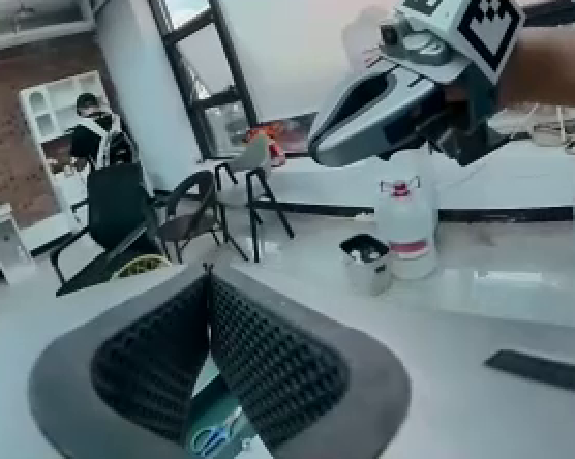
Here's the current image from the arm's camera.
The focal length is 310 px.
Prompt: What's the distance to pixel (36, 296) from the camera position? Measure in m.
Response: 2.71 m

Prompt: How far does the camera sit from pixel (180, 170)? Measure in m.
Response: 4.32 m

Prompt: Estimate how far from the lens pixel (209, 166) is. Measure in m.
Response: 4.03 m

